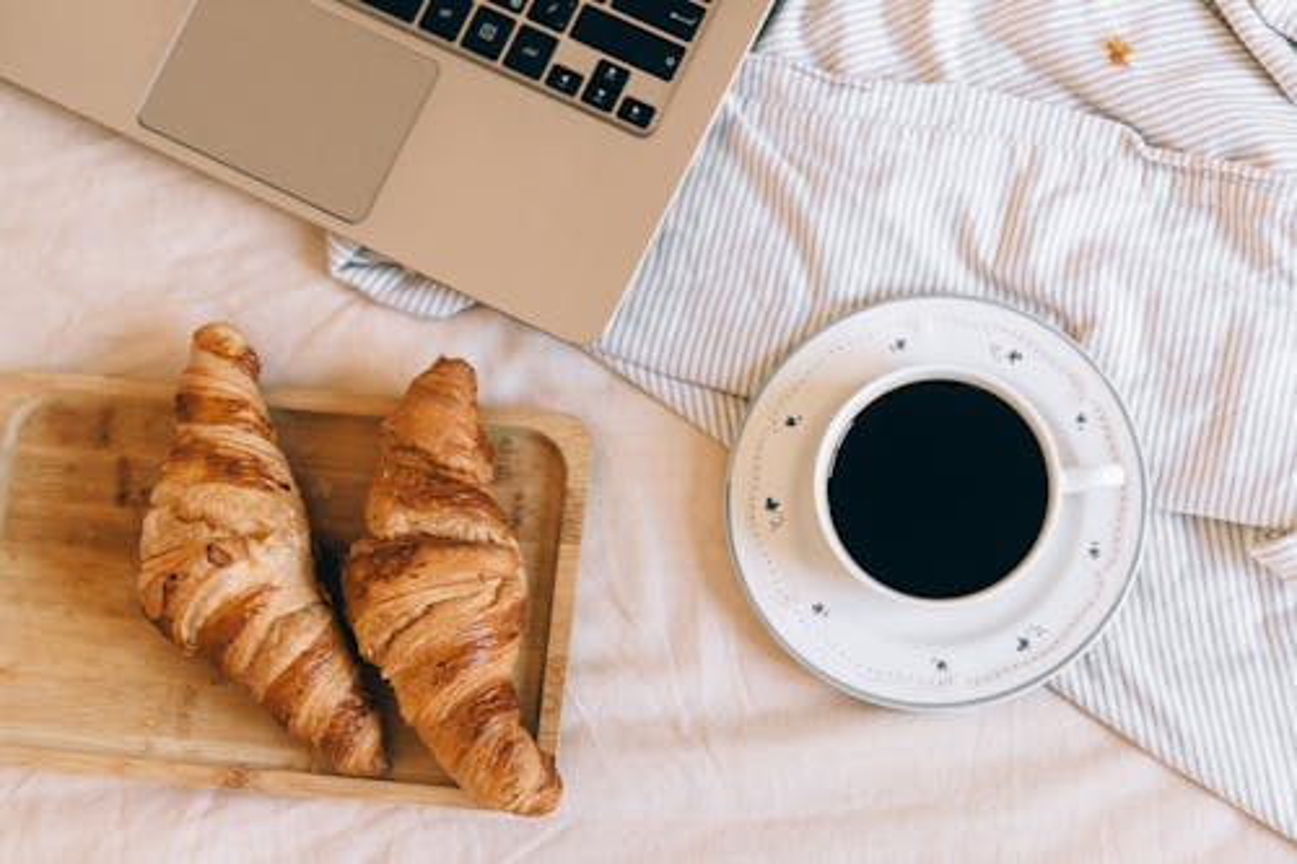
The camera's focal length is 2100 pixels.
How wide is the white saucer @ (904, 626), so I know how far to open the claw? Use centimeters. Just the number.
17.0
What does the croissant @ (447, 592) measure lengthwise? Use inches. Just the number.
6.7
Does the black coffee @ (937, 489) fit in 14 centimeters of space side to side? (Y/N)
Y
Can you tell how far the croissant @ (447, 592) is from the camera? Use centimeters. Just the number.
82.7
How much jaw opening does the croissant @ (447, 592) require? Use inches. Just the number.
2.8
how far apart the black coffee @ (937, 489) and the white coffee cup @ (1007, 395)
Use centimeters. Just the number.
4.5
